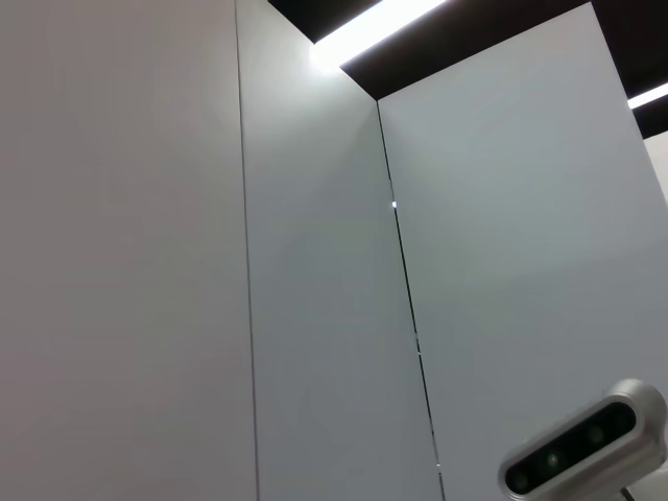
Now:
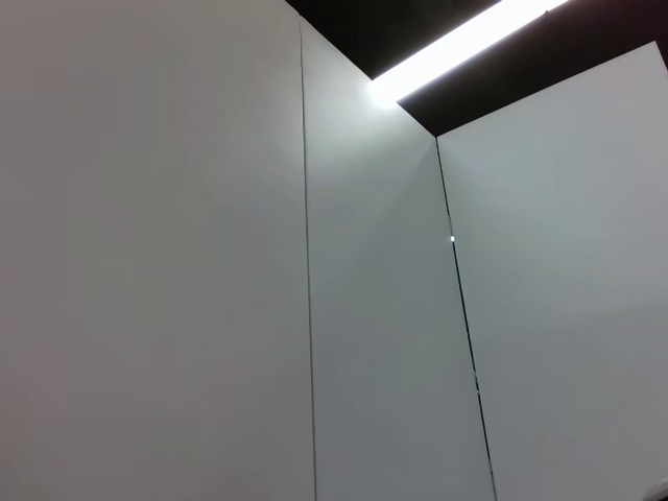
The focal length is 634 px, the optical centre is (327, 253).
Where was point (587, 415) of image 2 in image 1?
[523, 374]
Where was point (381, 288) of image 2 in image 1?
[323, 255]
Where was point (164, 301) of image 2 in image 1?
[92, 273]
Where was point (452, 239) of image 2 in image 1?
[394, 205]
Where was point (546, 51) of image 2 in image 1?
[486, 15]
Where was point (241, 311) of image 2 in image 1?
[177, 282]
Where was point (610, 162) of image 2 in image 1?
[545, 126]
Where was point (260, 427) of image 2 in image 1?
[199, 399]
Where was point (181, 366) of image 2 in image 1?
[113, 341]
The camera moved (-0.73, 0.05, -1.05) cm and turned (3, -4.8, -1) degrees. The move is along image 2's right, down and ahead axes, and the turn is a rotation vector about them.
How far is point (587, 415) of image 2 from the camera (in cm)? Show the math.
In image 1: (523, 374)
Lens distortion: small
With the camera's turn undone = (523, 374) rotated by (-3, 4.8, 1) degrees = (583, 417)
Shift in x = 583 - 587 = -4 px, too small to triangulate
Depth by eye ≈ 87.4 cm
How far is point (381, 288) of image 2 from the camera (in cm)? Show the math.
In image 1: (323, 255)
Lens distortion: small
With the camera's turn undone = (323, 255) rotated by (-3, 4.8, 1) degrees = (376, 289)
Shift in x = 376 - 381 = -5 px, too small to triangulate
Depth by eye ≈ 83.8 cm
